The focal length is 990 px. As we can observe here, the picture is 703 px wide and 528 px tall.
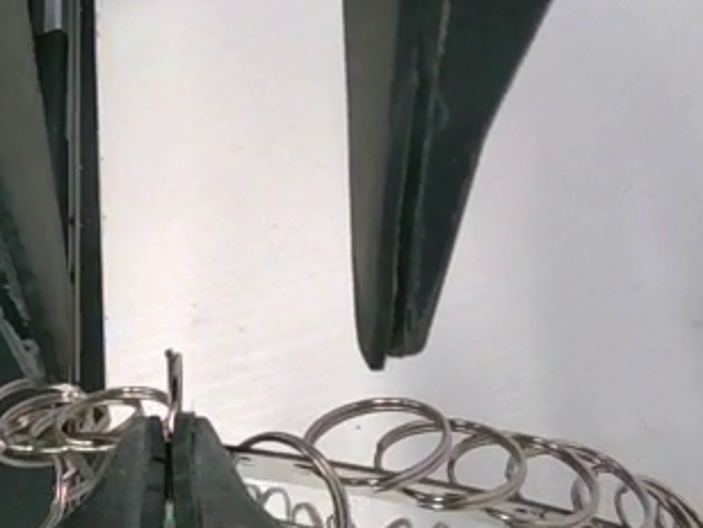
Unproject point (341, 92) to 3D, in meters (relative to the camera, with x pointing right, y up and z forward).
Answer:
(-0.006, 0.073, 0.433)

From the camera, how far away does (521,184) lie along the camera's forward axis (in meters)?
0.391

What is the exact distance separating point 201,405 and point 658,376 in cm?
16.7

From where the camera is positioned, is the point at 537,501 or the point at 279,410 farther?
the point at 279,410

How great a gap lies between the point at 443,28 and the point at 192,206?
33.7 centimetres

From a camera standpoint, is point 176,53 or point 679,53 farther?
point 176,53

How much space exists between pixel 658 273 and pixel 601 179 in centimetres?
4.2

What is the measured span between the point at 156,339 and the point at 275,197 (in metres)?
0.078

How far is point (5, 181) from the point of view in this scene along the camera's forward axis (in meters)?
0.113

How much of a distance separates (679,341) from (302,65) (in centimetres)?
19.7

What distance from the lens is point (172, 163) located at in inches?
17.51

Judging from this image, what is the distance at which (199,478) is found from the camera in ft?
0.362

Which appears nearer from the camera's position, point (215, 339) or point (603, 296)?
point (603, 296)

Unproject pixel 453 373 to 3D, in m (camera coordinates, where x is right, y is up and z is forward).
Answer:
(0.035, -0.040, 0.368)

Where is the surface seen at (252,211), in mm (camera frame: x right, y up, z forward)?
(-44, 22, 421)

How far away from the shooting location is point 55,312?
132mm

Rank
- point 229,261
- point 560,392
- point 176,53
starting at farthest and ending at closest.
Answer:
1. point 176,53
2. point 229,261
3. point 560,392

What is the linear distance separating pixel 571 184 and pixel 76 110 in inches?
9.35

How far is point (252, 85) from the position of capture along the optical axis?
44.9cm

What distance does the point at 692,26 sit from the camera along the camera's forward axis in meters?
0.397

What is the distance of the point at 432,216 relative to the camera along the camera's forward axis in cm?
12.1

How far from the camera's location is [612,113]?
39.2 centimetres

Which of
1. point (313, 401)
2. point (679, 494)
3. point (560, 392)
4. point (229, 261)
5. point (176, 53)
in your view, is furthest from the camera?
point (176, 53)
